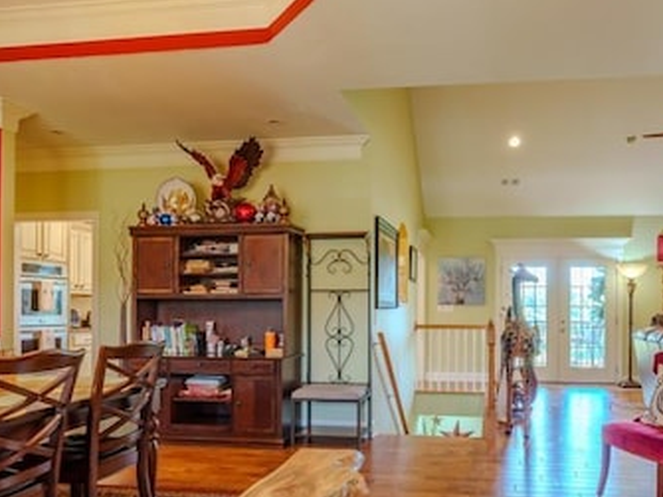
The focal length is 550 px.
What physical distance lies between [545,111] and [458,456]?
4.33 metres

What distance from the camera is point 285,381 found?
4.65 m

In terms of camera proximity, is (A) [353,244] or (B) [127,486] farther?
(A) [353,244]

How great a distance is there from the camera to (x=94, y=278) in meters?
5.63

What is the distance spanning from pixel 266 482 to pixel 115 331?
3.72m

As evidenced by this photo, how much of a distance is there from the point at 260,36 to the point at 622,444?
3.13m

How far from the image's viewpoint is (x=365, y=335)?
5.00m

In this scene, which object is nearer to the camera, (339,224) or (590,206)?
(339,224)

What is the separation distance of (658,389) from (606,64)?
2.04 meters

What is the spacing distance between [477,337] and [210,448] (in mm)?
4057

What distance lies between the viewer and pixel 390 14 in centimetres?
304

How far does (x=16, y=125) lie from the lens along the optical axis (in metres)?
4.93

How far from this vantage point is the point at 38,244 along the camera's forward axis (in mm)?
6658

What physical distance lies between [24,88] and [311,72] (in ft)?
7.07

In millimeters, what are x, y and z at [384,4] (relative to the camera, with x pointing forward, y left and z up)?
(2955, -299, 1235)

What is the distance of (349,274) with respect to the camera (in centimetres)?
508

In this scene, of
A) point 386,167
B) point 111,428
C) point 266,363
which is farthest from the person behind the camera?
point 386,167

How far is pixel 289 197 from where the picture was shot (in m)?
5.22

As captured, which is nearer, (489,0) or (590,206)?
(489,0)

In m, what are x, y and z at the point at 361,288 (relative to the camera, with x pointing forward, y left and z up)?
(5.02, -0.30, -0.38)

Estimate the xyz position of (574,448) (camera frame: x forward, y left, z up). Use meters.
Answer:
(4.19, -2.03, -1.66)

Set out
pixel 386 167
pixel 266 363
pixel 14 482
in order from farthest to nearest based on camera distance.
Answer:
1. pixel 386 167
2. pixel 266 363
3. pixel 14 482

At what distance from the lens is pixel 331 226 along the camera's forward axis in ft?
16.7
